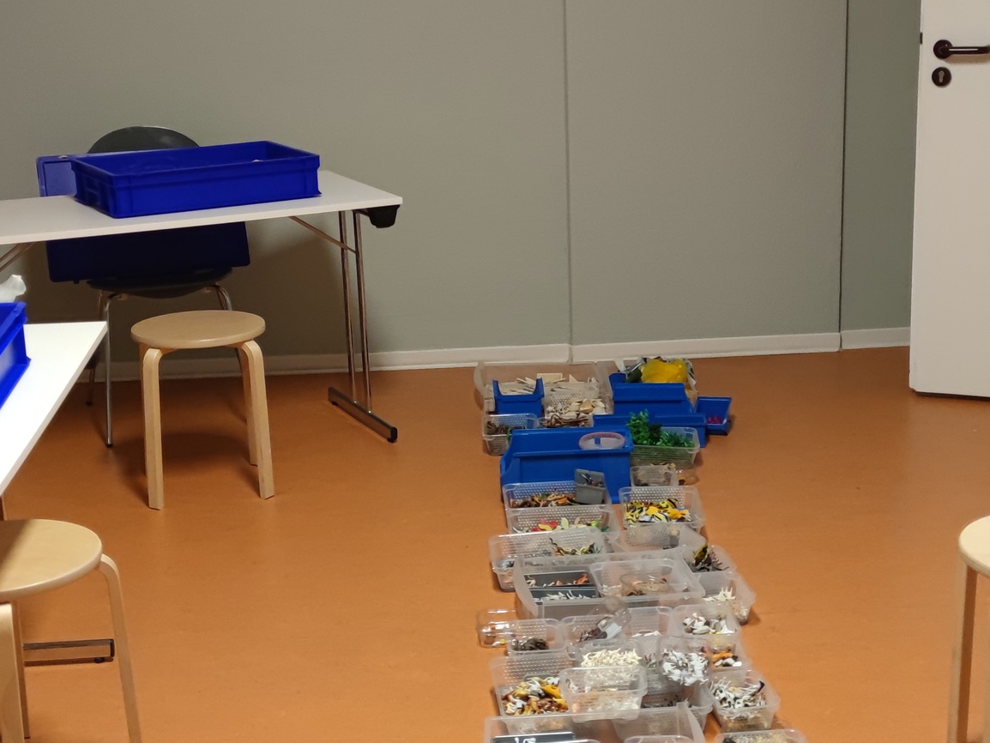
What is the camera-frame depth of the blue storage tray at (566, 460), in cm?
460.3
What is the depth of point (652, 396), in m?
5.032
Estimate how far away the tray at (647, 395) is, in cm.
509.5
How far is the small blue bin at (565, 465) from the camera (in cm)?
460.3
